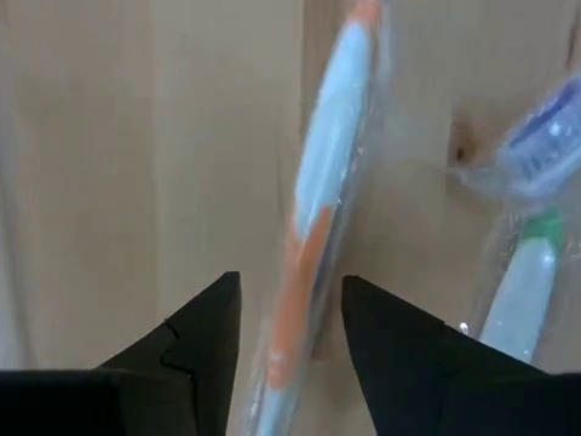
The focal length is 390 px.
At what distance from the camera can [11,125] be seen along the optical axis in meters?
0.11

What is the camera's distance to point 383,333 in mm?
80

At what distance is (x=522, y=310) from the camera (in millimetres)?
123

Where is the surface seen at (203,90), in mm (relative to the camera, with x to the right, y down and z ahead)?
(-26, -38, 114)

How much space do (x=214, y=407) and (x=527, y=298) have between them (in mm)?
99

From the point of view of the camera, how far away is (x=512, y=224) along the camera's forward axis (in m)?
0.12

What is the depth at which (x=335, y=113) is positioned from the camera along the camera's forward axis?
11.4 centimetres

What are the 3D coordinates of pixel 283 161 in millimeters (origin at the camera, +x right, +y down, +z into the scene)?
(-2, -17, 119)

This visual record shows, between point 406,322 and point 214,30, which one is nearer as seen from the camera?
point 406,322

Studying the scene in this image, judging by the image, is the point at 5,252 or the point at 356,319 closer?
the point at 356,319

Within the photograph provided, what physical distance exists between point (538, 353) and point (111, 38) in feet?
0.54

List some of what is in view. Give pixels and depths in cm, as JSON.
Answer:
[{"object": "orange toothbrush", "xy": [320, 206], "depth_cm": 11.9}]

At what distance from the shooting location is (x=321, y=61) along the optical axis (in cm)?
11.5

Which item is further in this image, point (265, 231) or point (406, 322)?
point (265, 231)

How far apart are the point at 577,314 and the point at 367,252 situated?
69mm

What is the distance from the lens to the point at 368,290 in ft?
0.31

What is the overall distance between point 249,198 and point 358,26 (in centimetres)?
5.8

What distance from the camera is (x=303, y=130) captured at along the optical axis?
11.7 centimetres
